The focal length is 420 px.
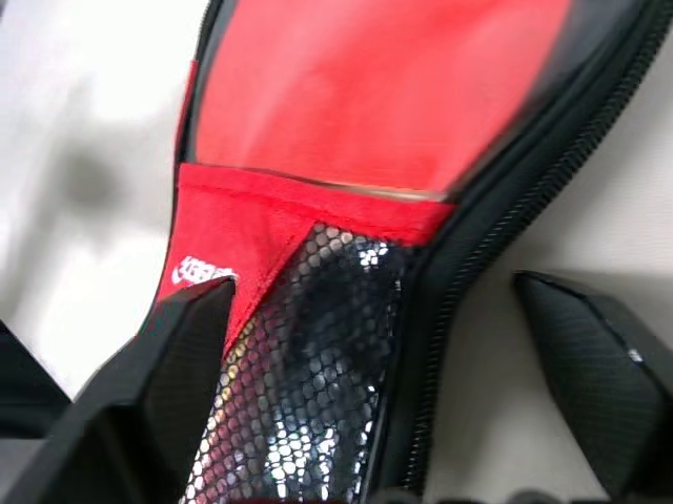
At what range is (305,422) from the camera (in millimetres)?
96

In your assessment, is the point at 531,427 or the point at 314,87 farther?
the point at 314,87

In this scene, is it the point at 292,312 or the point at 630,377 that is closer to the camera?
the point at 630,377

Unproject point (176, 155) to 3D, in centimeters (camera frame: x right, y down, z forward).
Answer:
(-6.4, -4.0, 17.1)

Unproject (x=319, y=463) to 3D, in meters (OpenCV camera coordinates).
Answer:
(-0.003, 0.047, 0.091)

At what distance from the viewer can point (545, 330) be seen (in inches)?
3.34

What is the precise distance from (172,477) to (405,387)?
0.151 feet

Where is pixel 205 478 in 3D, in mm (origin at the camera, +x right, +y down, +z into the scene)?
(-33, 60, 110)

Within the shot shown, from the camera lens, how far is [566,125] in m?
0.078

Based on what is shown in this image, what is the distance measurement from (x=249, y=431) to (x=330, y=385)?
0.091 feet

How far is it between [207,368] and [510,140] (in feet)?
0.246

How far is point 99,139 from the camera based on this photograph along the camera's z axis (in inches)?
10.90

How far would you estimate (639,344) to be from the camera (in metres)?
0.065

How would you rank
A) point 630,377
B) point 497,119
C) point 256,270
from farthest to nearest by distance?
point 256,270 > point 497,119 > point 630,377

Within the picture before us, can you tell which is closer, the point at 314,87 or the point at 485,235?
the point at 485,235

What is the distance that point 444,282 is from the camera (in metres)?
0.086

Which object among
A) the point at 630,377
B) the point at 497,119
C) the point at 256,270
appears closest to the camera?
the point at 630,377

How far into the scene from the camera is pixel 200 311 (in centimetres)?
7.9

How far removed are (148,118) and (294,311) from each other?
0.649 feet

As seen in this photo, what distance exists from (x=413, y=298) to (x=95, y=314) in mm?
214

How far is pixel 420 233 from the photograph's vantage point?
8.6cm

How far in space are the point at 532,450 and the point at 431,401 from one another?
0.026 metres

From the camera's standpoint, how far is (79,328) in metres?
0.241
